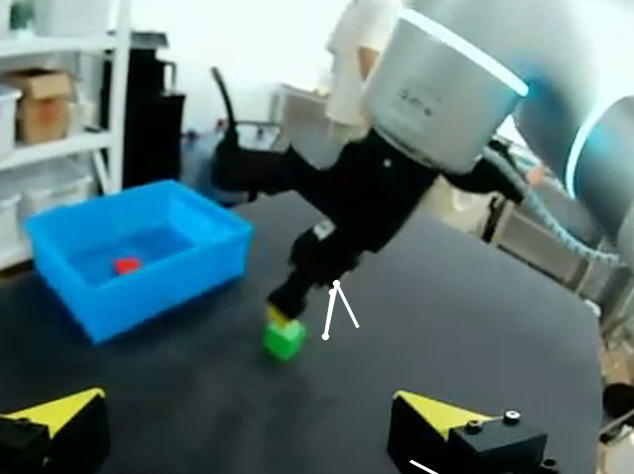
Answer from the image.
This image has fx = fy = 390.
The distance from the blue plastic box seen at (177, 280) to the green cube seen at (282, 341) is 12.9 centimetres.
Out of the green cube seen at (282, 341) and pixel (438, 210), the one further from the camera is pixel (438, 210).
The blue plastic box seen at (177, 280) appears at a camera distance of 39.4 centimetres.
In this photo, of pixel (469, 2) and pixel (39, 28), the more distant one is pixel (39, 28).
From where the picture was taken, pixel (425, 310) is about 53.9 centimetres away.
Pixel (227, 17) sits 214.4 centimetres from the camera.
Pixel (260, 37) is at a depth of 244.2 centimetres.
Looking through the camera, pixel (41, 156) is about 114.3 centimetres away.
